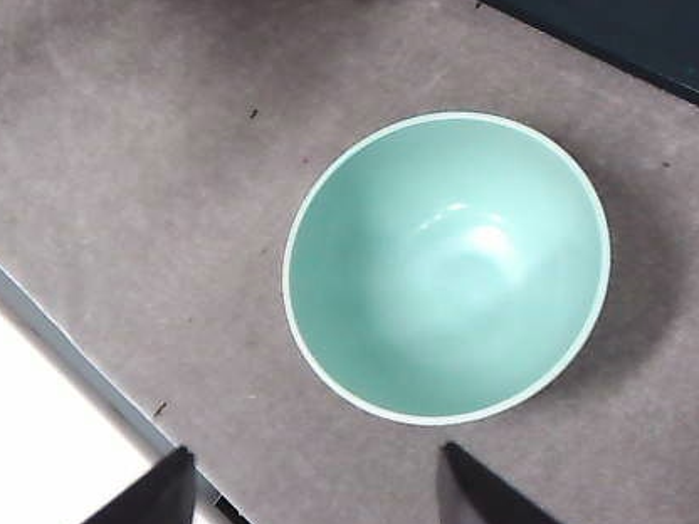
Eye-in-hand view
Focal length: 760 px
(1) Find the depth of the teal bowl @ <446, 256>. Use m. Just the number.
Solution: 0.333
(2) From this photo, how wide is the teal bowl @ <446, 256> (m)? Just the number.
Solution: 0.123
